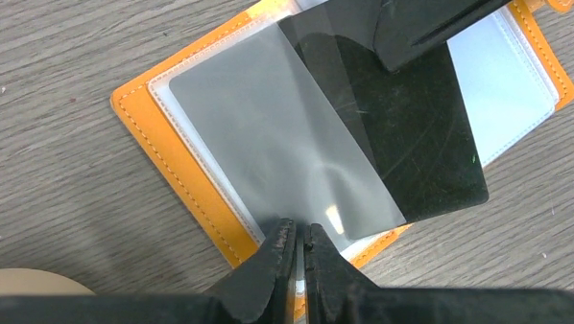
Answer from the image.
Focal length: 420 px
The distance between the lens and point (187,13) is 6.1 inches.
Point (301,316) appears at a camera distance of 6.1 inches.
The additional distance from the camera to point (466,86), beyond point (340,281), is 2.7 inches.
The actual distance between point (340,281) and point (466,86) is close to 4.1 inches.
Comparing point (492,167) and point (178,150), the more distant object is point (492,167).
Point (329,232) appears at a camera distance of 6.0 inches.
